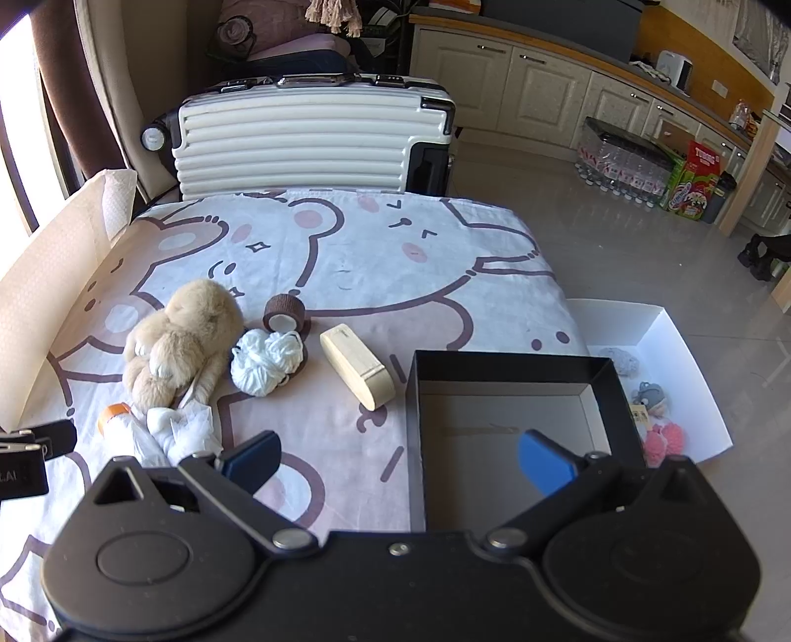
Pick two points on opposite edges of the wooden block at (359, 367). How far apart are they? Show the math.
True size ~ 8.8 cm
Edges: (329, 329), (386, 402)
Size in the image = sqrt((386 - 329)**2 + (402 - 329)**2) = 93 px
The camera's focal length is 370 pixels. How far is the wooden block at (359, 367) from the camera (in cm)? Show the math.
Distance = focal length * true size / size in the image = 370 * 8.8 / 93 = 35.0 cm
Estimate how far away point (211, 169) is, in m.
0.530
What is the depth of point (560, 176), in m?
1.246
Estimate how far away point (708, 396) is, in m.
0.467
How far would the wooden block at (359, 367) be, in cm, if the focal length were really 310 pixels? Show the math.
Distance = focal length * true size / size in the image = 310 * 8.8 / 93 = 29.3 cm
